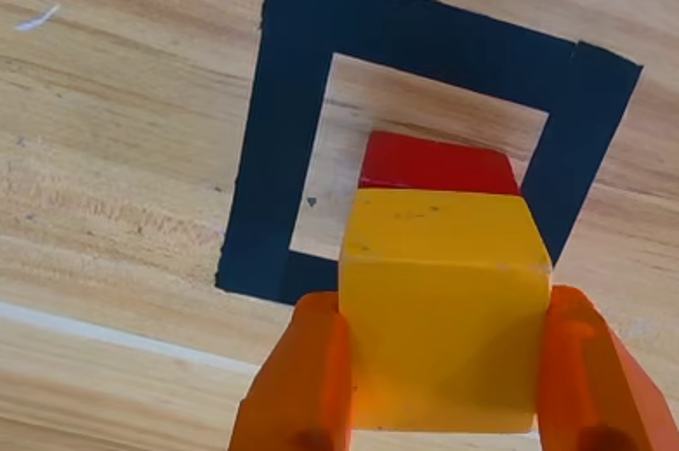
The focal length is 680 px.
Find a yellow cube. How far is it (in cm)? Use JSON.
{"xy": [445, 269], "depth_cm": 12.8}
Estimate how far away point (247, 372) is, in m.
0.24
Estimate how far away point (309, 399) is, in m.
0.11
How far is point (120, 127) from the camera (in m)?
0.20
